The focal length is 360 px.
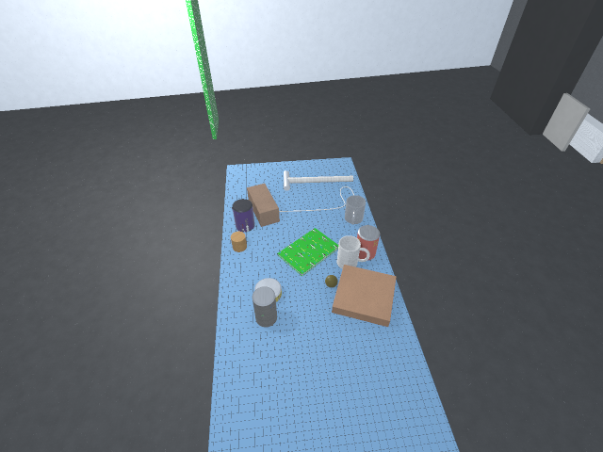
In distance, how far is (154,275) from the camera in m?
2.073

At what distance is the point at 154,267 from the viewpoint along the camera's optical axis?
2113mm

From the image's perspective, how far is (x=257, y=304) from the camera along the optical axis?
0.999 meters

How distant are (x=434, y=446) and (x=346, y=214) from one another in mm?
798

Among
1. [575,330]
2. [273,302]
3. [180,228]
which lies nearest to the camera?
[273,302]

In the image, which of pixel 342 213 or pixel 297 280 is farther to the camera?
pixel 342 213

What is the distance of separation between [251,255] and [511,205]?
206.5 centimetres

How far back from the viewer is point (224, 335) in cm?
106.1

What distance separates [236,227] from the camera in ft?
4.464

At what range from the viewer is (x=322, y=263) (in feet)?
4.129

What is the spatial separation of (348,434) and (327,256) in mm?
568

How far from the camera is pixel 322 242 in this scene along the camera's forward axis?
1.314 metres

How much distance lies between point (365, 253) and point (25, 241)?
7.250ft

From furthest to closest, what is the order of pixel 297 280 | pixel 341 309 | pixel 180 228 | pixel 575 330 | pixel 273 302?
pixel 180 228, pixel 575 330, pixel 297 280, pixel 341 309, pixel 273 302

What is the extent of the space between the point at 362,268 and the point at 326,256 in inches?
5.58

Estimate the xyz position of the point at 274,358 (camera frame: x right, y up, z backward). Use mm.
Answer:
(-76, -373, -1012)

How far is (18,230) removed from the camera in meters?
2.336

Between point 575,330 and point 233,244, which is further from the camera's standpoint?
point 575,330

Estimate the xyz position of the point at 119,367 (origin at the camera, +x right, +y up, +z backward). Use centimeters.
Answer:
(-85.7, -66.6, -168.7)

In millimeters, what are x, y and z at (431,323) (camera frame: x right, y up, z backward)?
(673, -503, -1852)

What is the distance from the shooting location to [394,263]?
213.8cm

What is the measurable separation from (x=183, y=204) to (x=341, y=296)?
173.0cm
